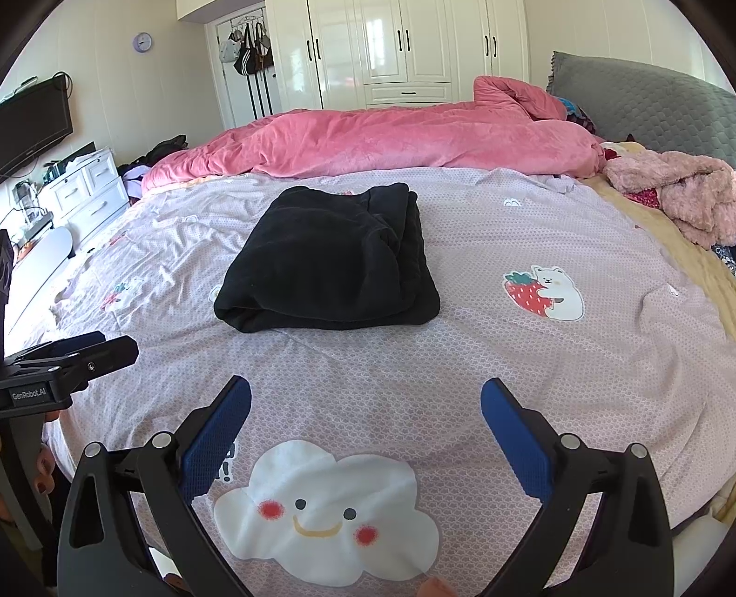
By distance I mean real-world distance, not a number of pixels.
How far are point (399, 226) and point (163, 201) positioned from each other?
72.1cm

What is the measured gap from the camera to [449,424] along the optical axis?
16.5 centimetres

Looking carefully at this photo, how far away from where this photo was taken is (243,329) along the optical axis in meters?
0.255

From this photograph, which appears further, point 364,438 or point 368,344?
point 368,344

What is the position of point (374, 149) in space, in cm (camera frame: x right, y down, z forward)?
(1.3, -28.1, 48.9)

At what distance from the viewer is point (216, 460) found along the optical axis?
7.0cm

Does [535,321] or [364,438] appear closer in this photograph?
[364,438]

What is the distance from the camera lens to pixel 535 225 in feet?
1.141

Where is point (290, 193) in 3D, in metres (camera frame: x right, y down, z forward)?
(-0.116, -0.158, 0.397)

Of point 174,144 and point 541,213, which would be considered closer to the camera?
point 541,213

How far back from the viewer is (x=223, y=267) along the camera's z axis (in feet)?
1.196

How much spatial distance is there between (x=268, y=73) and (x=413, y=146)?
321.3 centimetres

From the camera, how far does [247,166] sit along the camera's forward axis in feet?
2.172

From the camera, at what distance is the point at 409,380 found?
19.8 centimetres

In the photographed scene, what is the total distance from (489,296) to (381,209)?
0.497 ft

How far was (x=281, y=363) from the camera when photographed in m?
0.225

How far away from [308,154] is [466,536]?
2.103 feet

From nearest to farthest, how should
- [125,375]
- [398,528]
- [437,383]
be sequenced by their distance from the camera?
[398,528]
[437,383]
[125,375]

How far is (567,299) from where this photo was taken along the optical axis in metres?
0.244

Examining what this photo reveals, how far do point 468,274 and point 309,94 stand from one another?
271.7 cm

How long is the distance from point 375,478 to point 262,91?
368.4cm

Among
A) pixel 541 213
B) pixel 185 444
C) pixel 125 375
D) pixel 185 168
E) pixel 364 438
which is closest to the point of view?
pixel 185 444

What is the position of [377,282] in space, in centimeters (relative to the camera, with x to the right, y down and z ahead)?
(0.7, -1.2, 21.8)
